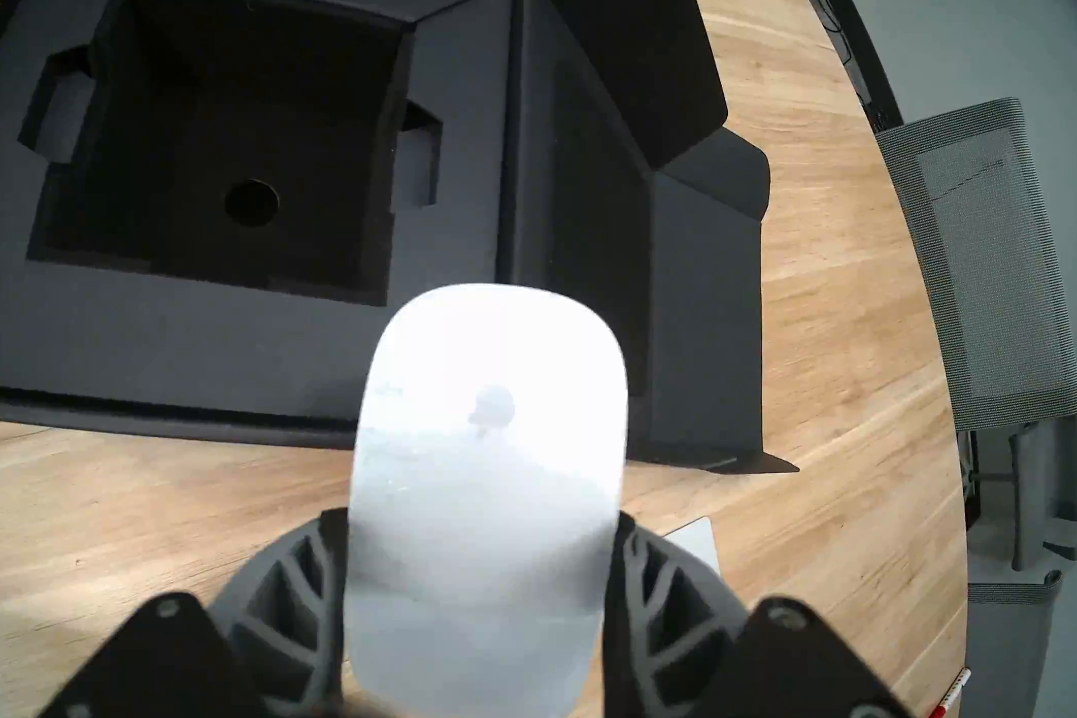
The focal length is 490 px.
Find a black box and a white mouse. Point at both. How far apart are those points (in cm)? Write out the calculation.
Black box: pixel (237, 125), depth ≈ 22.9 cm
White mouse: pixel (494, 405), depth ≈ 10.1 cm
Gap across the image ≈ 18.1 cm
Depth gap = 22.9 - 10.1 = 12.8 cm
Straight-line distance = sqrt(gap across the image^2 + depth gap^2) = sqrt(18.1^2 + 12.8^2) = 22.2 cm
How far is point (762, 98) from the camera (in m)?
0.469
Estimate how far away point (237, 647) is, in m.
0.071
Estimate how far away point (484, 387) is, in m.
0.102
